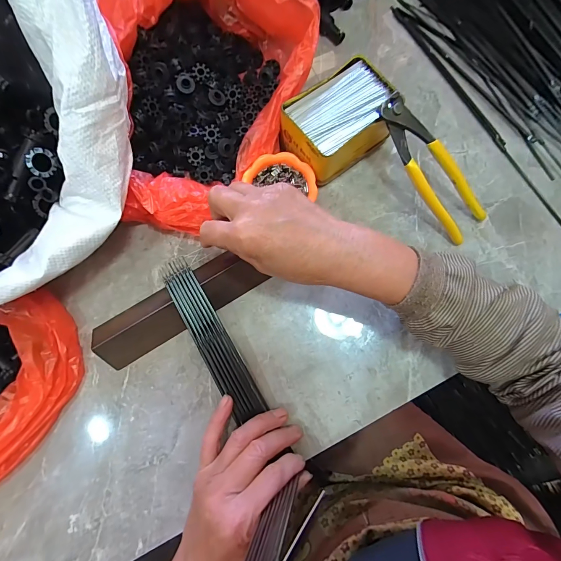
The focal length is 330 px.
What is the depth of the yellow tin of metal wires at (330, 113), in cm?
35.6
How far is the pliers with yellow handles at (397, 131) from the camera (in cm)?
33.8
